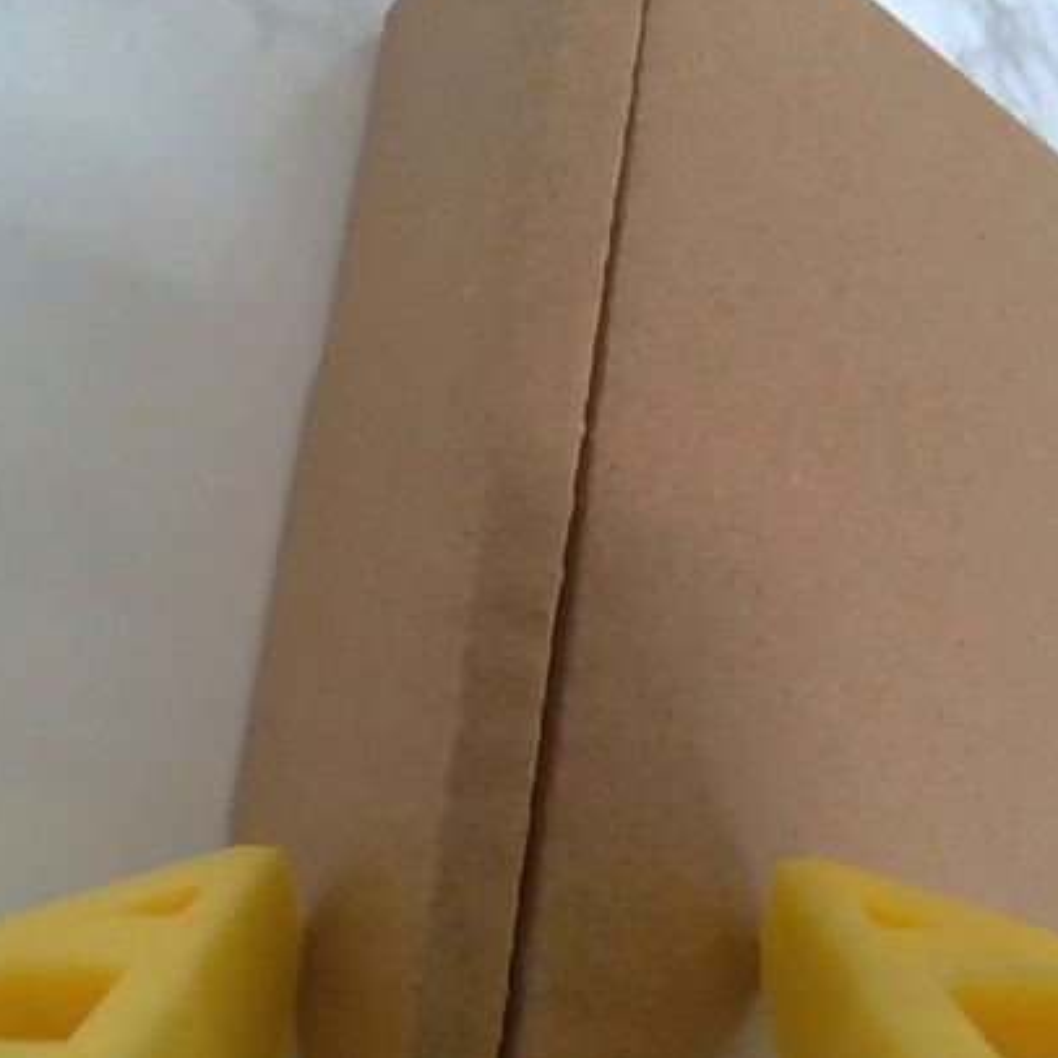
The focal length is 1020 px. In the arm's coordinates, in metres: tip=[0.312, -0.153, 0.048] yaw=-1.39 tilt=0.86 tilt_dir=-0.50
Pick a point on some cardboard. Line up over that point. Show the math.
Cardboard: pixel (957, 540)
Spot straight below the gripper: (533, 907)
Gap right in the picture ≈ 0.055 m
Gap up in the picture ≈ 0.039 m
Picture right, in the arm's axes = (cos(yaw), sin(yaw)) = (cos(-1.39), sin(-1.39)) = (0.180, -0.984)
Picture up, in the arm's axes = (-sin(yaw), cos(yaw)) = (0.984, 0.180)
Move = gap right × picture right + gap up × picture up = 0.055 × (0.180, -0.984) + 0.039 × (0.984, 0.180) = (0.048, -0.047) m
New position = tip + move = (0.312, -0.153) + (0.048, -0.047) = (0.360, -0.200) m
Distance to move = √(0.048² + (-0.047)²) = 0.067 m
Already lined up (within 0.02 m)? 0.067 ≥ 0.02, so no
